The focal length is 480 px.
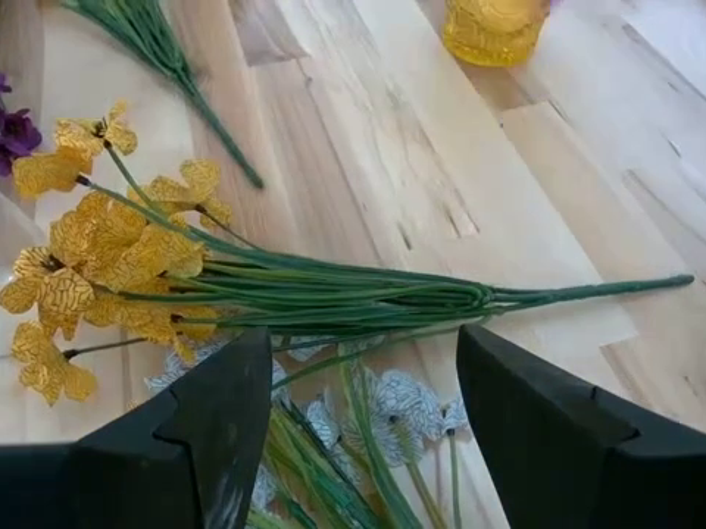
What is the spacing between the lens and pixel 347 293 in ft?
0.644

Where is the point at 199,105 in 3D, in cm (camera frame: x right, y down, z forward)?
(-9.6, -9.9, 29.0)

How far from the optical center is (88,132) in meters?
0.174

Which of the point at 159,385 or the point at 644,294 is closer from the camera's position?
the point at 159,385

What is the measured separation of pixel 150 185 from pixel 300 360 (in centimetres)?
9.5

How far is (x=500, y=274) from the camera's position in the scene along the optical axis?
0.238 metres

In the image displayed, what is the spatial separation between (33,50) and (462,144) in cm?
30.5

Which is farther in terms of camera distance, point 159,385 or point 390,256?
point 390,256

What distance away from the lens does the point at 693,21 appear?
360mm

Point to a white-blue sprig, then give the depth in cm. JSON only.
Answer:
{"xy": [396, 412], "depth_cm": 19.2}

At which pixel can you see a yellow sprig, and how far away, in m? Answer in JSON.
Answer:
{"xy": [212, 279], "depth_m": 0.178}

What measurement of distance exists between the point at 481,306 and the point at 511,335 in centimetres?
2.3

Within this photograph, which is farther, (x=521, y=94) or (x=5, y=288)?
(x=521, y=94)

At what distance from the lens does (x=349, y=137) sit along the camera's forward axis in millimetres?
285

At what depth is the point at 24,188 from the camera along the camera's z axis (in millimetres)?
155

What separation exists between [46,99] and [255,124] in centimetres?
14.1

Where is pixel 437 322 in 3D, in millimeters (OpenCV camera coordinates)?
(36, 25, 209)

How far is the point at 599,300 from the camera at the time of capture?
0.765ft

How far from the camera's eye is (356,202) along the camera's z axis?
0.847 feet
